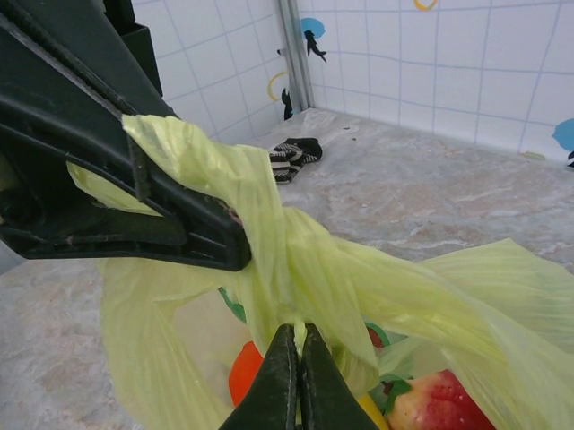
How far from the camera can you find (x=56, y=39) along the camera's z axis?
0.244 ft

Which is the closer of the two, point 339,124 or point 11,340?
point 11,340

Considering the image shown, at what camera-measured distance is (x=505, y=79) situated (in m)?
0.503

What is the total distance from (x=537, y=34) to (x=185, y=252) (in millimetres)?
557

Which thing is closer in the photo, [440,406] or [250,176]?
[250,176]

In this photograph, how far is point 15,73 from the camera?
0.222 ft

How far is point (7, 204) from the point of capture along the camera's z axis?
9.1 cm

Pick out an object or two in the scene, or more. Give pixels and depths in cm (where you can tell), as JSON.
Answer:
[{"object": "orange fruit", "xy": [244, 379]}, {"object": "red fruit", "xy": [439, 404], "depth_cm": 23.2}]

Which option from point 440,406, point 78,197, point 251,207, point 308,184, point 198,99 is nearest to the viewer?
point 251,207

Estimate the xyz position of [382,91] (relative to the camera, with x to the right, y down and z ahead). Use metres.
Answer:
(0.180, -0.242, 0.685)

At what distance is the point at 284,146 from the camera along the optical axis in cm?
66.8

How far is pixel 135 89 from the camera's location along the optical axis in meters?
0.075

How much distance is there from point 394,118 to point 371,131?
7.1 centimetres

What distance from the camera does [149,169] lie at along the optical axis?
6.7cm

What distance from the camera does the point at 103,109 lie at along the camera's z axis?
2.77 inches

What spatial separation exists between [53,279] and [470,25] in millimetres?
713

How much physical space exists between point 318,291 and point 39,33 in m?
0.092

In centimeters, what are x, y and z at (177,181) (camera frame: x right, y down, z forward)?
(-2.2, -0.7, 6.8)
